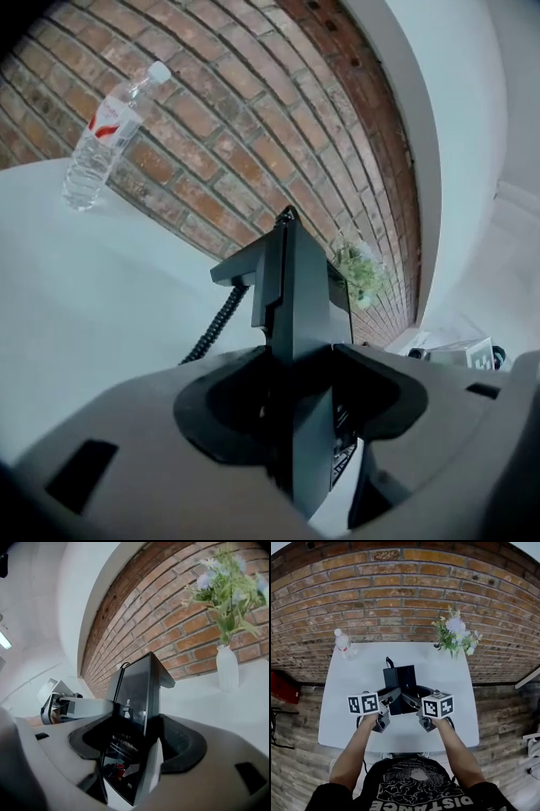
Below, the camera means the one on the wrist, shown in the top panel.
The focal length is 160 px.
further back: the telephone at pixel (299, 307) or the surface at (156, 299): the surface at (156, 299)
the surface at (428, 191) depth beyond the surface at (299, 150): 2 inches
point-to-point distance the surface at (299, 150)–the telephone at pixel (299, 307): 15 inches
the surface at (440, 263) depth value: 24 inches
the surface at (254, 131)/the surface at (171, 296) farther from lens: the surface at (254, 131)
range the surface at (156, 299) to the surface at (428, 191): 32 inches
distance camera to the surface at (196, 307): 10 inches
